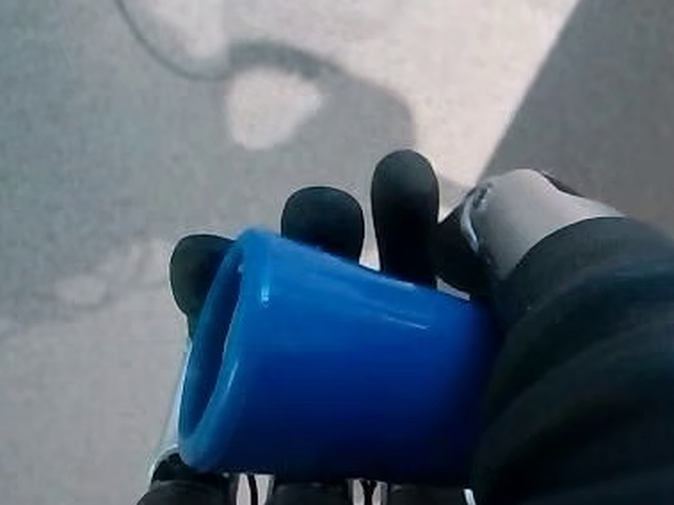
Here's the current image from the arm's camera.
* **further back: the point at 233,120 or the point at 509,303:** point at 233,120
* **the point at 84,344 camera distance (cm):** 44.8
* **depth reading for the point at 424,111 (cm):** 40.2
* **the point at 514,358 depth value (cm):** 6.4
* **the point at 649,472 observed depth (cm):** 5.3
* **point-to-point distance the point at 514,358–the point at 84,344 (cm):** 44.0
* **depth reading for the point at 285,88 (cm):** 39.4
